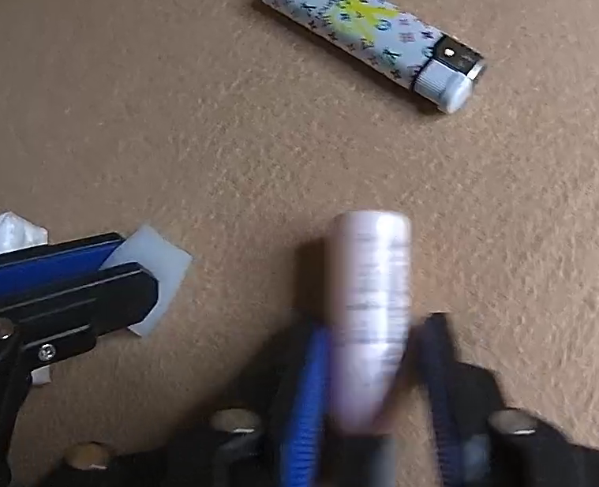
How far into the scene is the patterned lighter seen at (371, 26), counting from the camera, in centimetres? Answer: 14.2
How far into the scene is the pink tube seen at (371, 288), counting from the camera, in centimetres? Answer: 11.4
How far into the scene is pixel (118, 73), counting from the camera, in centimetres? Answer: 17.5
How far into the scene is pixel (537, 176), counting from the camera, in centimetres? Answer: 12.9
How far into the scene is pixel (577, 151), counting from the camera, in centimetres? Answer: 12.8
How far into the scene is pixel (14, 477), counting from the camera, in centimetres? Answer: 14.4
